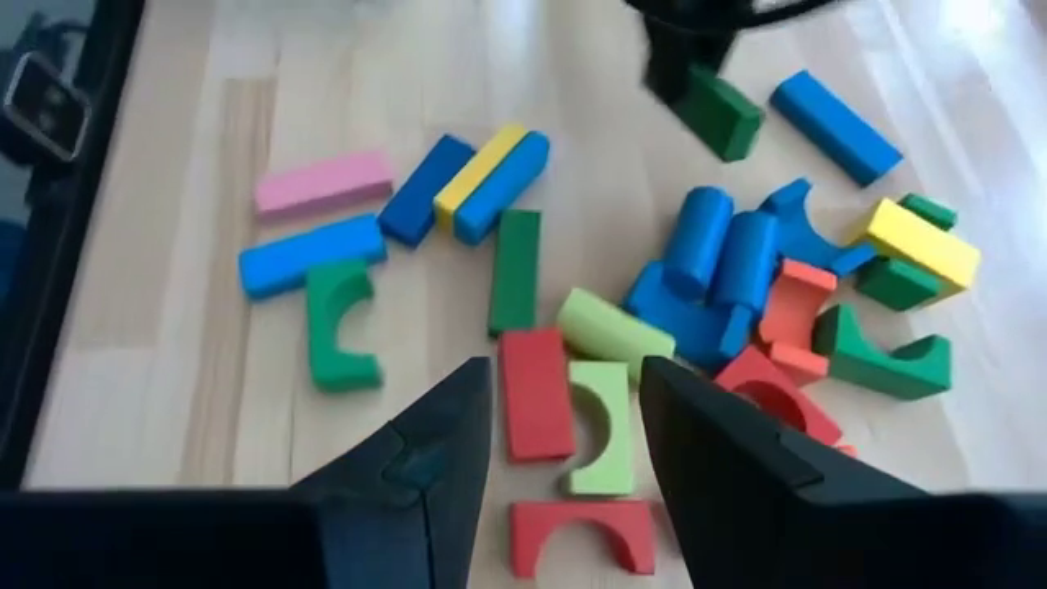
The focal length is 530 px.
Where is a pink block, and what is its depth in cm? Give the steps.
Location: (350, 179)
Opposite edges: (256, 198), (390, 171)
Span in pixels = √((390 - 256)² + (198 - 171)²) = 137 px
Real span ≈ 7.7 cm
Depth = focal length · real span / span in pixels = 530 · 7.7 / 137 = 29.8 cm
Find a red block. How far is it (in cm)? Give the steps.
Location: (540, 416)
Opposite edges: (530, 331), (543, 458)
Span in pixels = √((543 - 530)² + (458 - 331)²) = 128 px
Real span ≈ 6.0 cm
Depth = focal length · real span / span in pixels = 530 · 6.0 / 128 = 24.8 cm
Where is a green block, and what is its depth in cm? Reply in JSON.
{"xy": [907, 373], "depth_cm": 26.8}
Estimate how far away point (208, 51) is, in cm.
35.2
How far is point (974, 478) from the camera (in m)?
0.279
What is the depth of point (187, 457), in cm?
25.3
